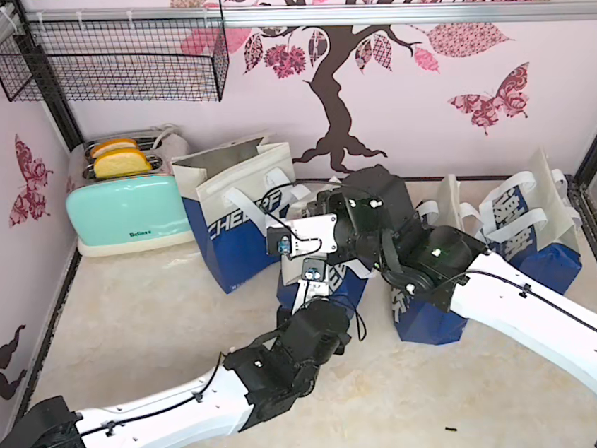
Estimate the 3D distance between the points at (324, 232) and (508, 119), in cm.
69.9
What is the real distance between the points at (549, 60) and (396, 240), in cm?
71.9
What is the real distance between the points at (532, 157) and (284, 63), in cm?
52.0
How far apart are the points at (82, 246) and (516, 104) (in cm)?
98.5
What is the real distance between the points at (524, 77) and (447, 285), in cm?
73.6
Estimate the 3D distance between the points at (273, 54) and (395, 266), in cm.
64.7
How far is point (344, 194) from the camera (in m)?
0.555
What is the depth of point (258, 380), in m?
0.588
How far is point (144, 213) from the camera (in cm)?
100.4
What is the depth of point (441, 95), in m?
1.109
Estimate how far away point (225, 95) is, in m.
0.900
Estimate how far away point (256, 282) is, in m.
1.044
